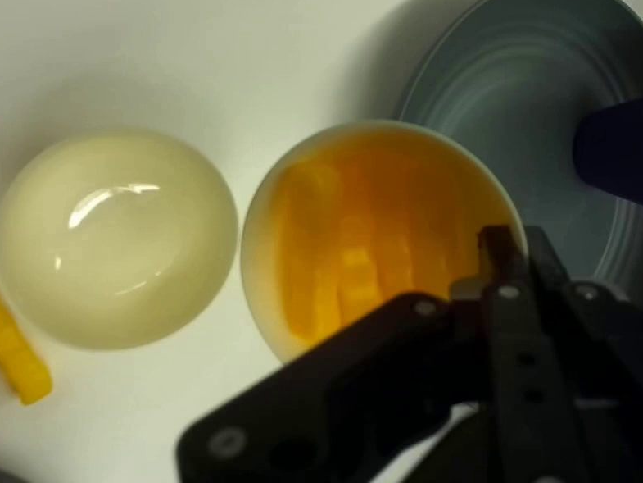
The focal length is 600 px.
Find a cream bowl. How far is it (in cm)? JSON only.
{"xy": [118, 242], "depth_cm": 23.7}
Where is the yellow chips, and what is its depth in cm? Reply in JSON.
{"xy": [360, 261], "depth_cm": 17.4}
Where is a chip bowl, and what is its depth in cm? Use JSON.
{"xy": [264, 253], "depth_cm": 17.4}
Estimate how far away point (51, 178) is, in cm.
20.9
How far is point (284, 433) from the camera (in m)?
0.088
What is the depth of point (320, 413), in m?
0.093
